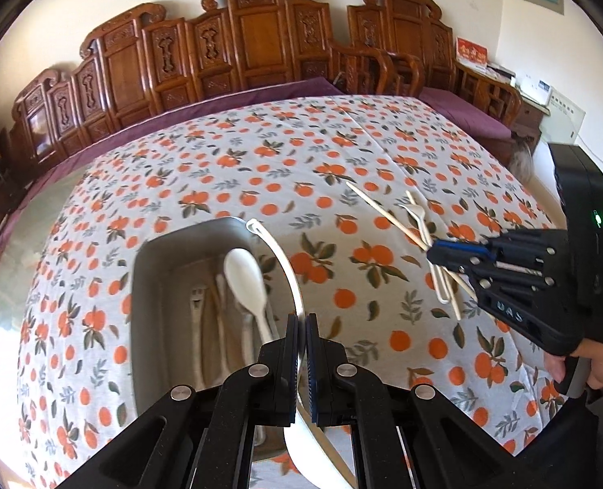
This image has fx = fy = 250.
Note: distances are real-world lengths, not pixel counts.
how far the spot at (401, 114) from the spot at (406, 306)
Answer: Straight line: 511 mm.
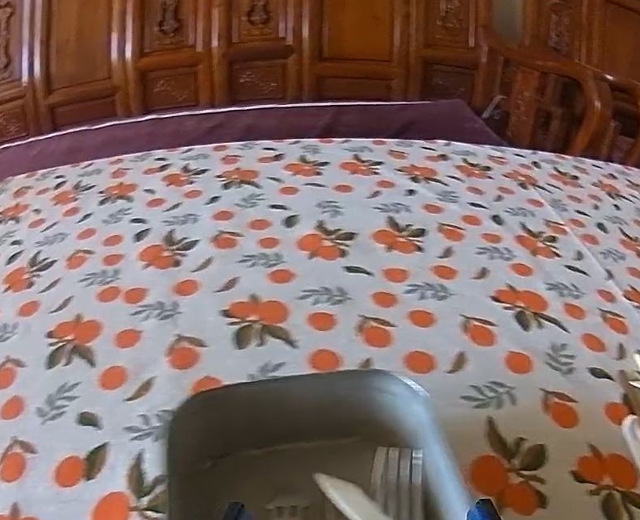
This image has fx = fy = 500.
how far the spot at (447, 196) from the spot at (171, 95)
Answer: Straight line: 931 mm.
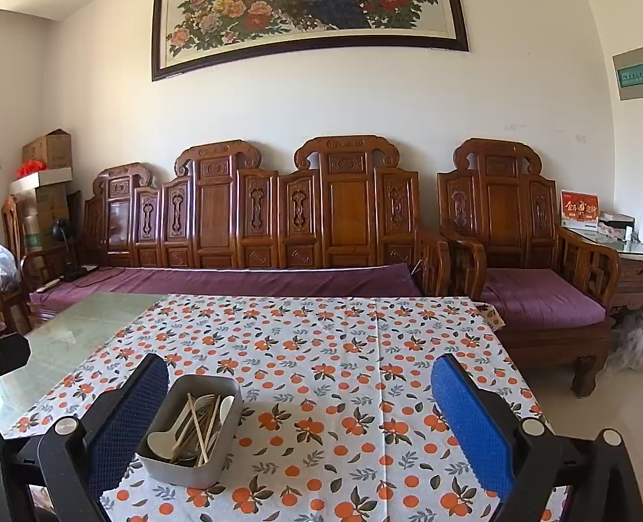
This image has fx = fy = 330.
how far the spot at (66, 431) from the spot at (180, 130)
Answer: Straight line: 1952 mm.
